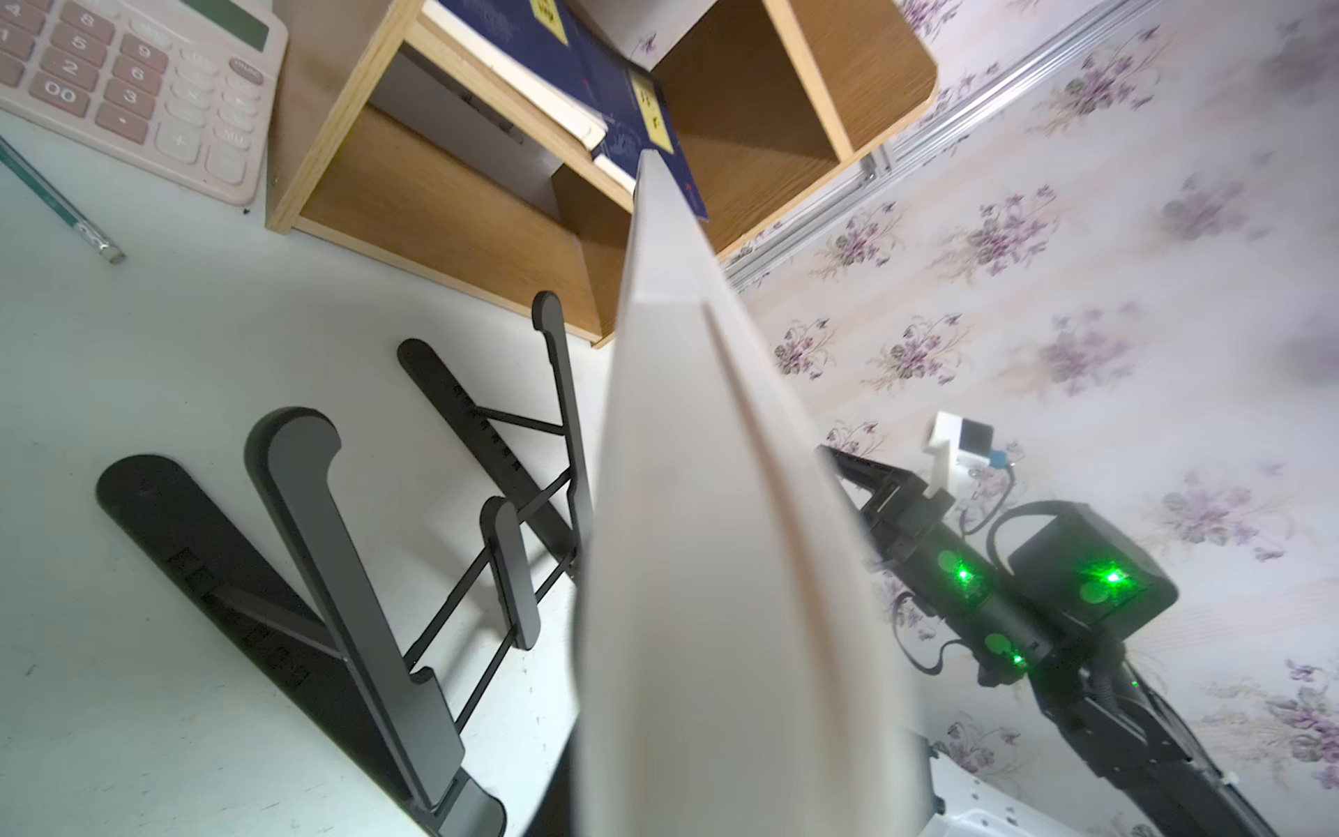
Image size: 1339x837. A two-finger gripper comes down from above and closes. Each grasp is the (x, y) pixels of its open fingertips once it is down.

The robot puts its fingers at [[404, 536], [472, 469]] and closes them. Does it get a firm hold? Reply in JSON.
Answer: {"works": false, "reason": "misses"}

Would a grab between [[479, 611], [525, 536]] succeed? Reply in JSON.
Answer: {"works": true}

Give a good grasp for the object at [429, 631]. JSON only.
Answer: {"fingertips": [[483, 630], [528, 539]]}

